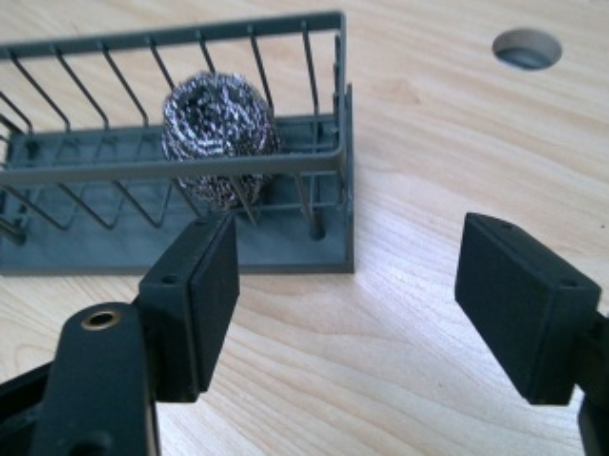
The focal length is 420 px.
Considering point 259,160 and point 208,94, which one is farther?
point 208,94

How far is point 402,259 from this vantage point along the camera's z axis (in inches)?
9.41

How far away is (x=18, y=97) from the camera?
1.210 feet

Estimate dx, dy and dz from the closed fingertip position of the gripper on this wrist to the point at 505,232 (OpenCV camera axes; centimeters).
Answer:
(3.3, -0.5, -2.0)

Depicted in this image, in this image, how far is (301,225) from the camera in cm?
23.7

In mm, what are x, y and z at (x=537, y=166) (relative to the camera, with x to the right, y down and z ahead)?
(148, -39, 258)

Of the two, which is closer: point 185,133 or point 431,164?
point 185,133

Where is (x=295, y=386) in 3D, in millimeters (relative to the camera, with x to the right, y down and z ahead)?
(-4, 82, 213)

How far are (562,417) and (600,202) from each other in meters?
0.128

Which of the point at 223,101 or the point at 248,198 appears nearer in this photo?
the point at 223,101

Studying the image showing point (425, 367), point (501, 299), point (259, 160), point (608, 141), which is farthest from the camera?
point (608, 141)

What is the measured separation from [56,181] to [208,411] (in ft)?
0.434

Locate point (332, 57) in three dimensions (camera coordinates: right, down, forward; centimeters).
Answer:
(2.3, -13.9, 33.6)

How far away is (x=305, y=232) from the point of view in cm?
23.6

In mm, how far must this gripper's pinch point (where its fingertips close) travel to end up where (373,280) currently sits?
128

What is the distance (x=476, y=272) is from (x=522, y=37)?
0.315 metres

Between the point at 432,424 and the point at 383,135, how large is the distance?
0.603 ft

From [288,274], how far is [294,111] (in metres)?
0.134

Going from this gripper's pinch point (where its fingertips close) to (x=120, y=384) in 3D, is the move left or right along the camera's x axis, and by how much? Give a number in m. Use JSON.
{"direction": "left", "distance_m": 0.037}

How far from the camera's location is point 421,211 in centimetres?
25.2

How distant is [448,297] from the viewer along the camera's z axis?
224 millimetres

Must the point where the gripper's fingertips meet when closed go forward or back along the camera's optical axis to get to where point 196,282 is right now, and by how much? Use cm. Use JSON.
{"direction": "back", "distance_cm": 3.7}

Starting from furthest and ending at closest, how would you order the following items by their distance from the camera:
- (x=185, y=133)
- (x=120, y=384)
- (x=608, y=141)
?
(x=608, y=141)
(x=185, y=133)
(x=120, y=384)

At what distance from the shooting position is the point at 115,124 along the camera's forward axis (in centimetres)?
33.3

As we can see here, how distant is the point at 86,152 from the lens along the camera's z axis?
267 millimetres

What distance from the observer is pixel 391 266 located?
0.237m
